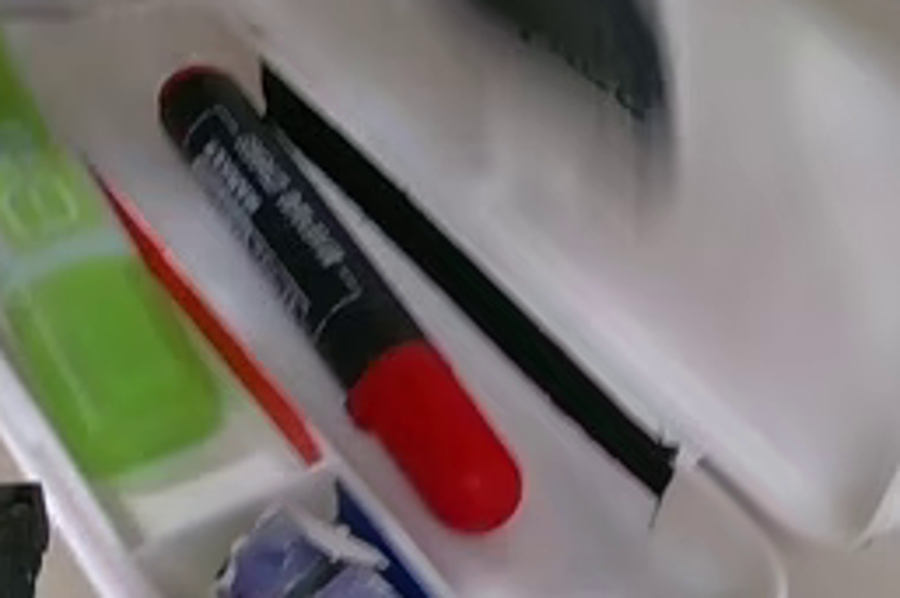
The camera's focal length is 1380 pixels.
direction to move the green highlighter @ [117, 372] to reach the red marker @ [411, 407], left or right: right
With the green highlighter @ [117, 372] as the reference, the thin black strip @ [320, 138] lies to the right in the picture.
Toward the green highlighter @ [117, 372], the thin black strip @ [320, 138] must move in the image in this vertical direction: down.
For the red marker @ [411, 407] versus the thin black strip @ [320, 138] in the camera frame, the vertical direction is down.
